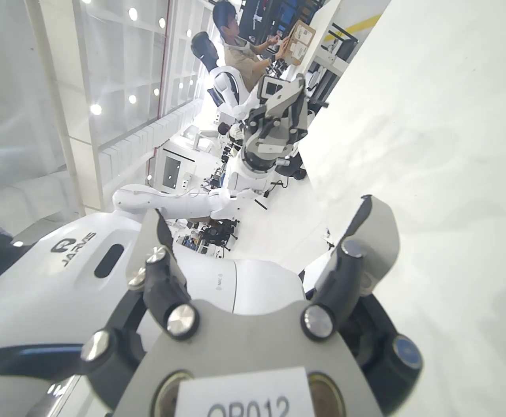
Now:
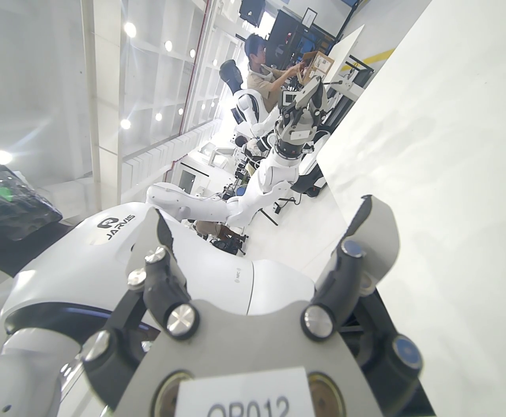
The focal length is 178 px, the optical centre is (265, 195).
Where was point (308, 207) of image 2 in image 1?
[296, 190]
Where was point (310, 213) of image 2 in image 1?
[297, 196]
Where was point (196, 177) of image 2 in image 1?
[181, 163]
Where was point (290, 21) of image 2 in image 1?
out of view
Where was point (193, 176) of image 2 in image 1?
[178, 162]
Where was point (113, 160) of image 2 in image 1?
[88, 150]
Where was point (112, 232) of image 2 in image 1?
[68, 257]
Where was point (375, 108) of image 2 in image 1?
[358, 92]
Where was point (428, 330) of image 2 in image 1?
hidden
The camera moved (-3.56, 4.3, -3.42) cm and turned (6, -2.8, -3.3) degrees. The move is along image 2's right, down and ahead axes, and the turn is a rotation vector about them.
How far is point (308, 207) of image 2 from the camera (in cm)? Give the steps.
In image 1: (296, 190)
Lens distortion: small
Without the rotation = (296, 190) rotated by (-6, 2.8, 3.3) degrees = (305, 211)
Shift in y = 211 - 207 = 4 px, too small to triangulate
Estimated depth ≈ 241.1 cm
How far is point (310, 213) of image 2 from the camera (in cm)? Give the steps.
In image 1: (297, 196)
Lens distortion: small
Without the rotation = (297, 196) rotated by (-6, 2.8, 3.3) degrees = (306, 217)
Shift in x = 306 - 310 = -4 px, too small to triangulate
Estimated depth ≈ 230.8 cm
